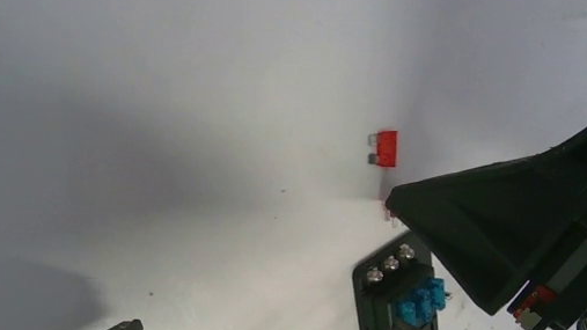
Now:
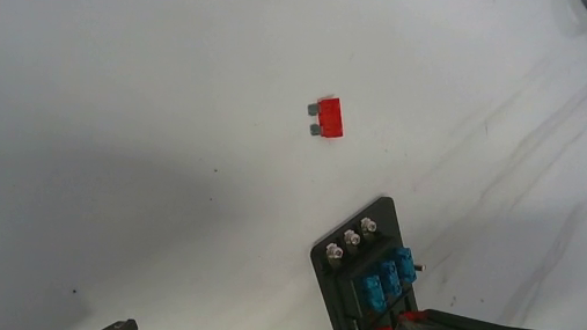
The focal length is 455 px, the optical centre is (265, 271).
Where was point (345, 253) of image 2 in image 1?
[384, 276]
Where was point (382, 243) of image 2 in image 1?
[418, 271]
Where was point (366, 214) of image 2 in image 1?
[405, 241]
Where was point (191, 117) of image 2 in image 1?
[268, 140]
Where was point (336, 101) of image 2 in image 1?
[394, 133]
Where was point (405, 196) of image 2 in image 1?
hidden
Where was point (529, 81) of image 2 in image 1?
[563, 122]
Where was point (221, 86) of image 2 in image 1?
[297, 112]
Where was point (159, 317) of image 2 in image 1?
[217, 324]
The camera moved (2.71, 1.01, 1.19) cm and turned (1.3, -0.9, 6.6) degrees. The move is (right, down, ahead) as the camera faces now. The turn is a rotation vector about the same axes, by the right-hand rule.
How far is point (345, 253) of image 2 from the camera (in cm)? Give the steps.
In image 1: (384, 276)
Lens distortion: small
With the camera's turn undone = (384, 276) rotated by (-1.3, 0.9, -6.6) degrees = (392, 272)
Disparity in x = 392 − 345 = 47 px
Pixels from centre = 392 − 265 = 127 px
Depth = (focal length × move right − pixels from centre × move ahead) / disparity = (455 × 2.71 − 127 × 1.19) / 47 = (1233.05 − 151.13) / 47 = 1081.92 / 47 = 23.0 cm
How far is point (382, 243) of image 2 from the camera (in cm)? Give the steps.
In image 1: (418, 271)
Lens distortion: small
With the camera's turn undone = (418, 271) rotated by (-1.3, 0.9, -6.6) degrees = (426, 263)
Disparity in x = 426 − 382 = 44 px
Pixels from centre = 426 − 265 = 161 px
Depth = (focal length × move right − pixels from centre × move ahead) / disparity = (455 × 2.71 − 161 × 1.19) / 44 = (1233.05 − 191.59) / 44 = 1041.46 / 44 = 23.7 cm
